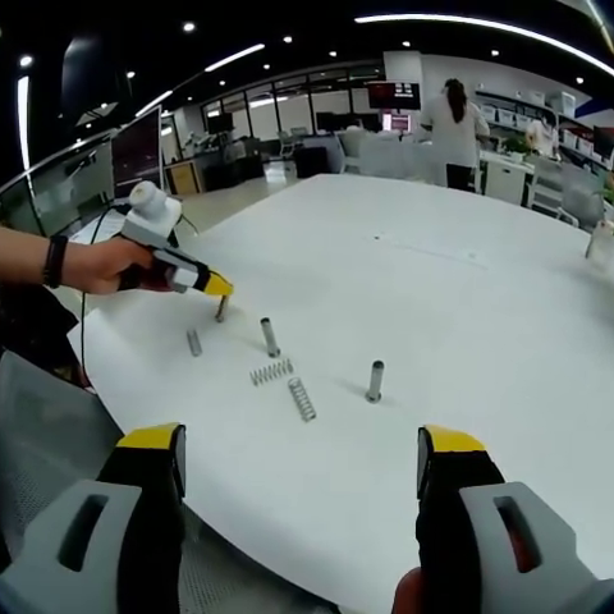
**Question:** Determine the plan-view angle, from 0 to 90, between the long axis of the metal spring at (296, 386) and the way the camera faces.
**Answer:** 18°

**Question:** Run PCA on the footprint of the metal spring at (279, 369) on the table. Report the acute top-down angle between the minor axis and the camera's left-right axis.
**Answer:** 71°

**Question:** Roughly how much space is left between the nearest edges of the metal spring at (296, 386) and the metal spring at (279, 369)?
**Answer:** 2.0 cm

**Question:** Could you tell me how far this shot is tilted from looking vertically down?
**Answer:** 51°

